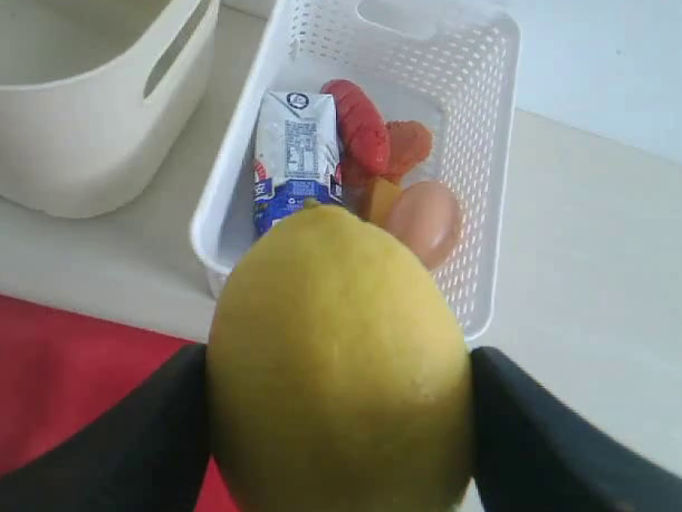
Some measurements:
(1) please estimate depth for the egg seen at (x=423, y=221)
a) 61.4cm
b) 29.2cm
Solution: b) 29.2cm
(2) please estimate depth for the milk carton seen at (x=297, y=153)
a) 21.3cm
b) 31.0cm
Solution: b) 31.0cm
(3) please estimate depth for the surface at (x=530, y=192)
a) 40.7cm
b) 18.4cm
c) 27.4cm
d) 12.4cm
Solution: a) 40.7cm
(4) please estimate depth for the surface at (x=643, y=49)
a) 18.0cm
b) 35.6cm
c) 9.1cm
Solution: b) 35.6cm
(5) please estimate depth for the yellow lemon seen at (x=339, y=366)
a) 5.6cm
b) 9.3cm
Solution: b) 9.3cm
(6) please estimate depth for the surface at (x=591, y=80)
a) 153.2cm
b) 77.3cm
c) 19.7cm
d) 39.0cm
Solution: d) 39.0cm
